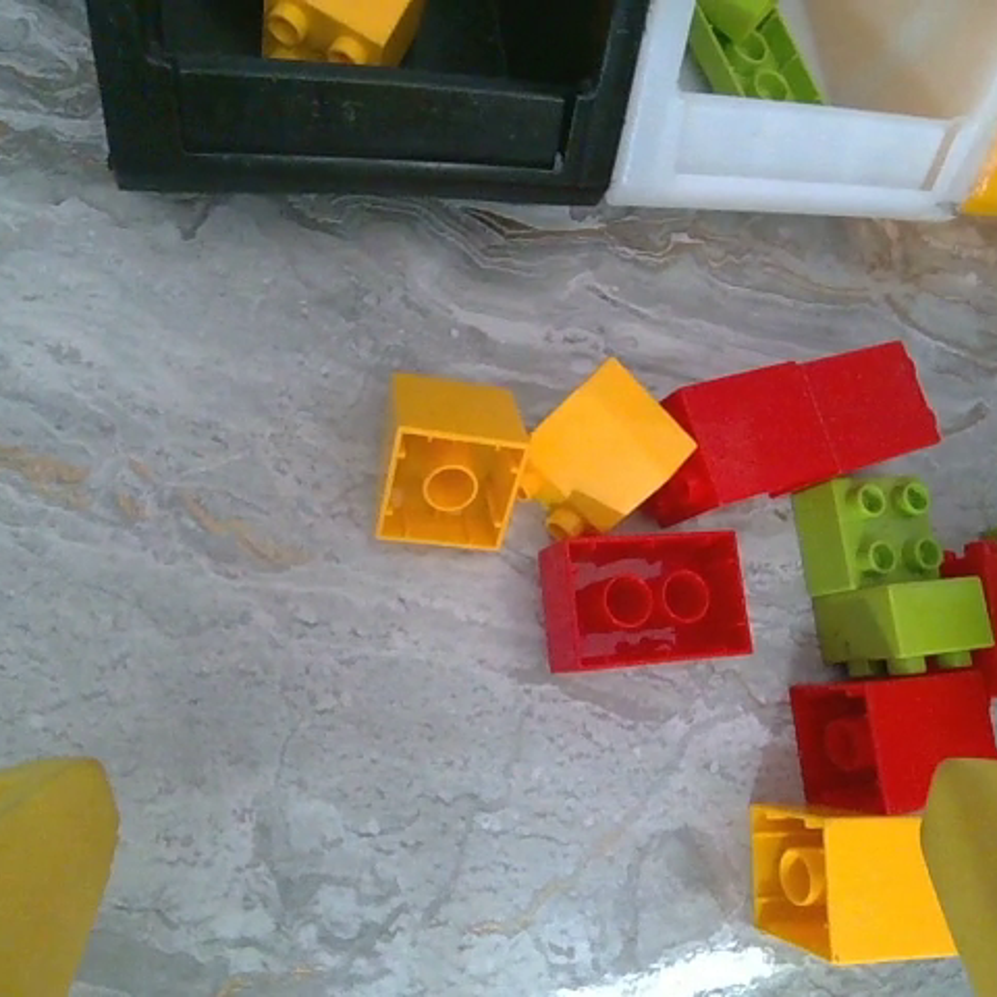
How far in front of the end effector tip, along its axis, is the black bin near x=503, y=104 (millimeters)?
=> 149
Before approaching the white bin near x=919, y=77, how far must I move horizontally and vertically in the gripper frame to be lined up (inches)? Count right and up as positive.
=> [+5, +3]
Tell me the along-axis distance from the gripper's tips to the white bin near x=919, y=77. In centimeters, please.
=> 22
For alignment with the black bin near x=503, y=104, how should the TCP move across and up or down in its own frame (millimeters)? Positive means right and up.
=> [-4, +73]
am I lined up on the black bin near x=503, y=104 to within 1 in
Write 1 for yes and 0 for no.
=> 0
